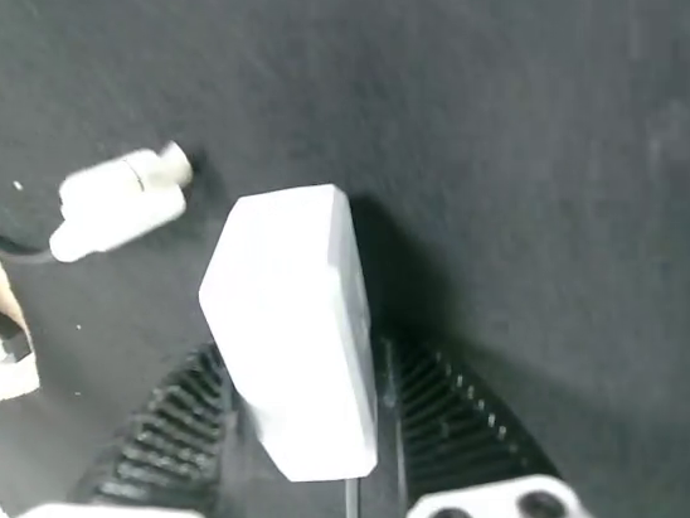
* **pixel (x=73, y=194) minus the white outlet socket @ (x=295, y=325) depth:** 3 cm
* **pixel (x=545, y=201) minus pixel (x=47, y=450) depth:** -17 cm
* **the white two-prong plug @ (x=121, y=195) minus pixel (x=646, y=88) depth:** 5 cm
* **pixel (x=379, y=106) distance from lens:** 10 cm
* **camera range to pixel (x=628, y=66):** 8 cm
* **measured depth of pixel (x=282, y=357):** 10 cm
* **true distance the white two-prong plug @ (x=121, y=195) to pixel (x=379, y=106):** 6 cm
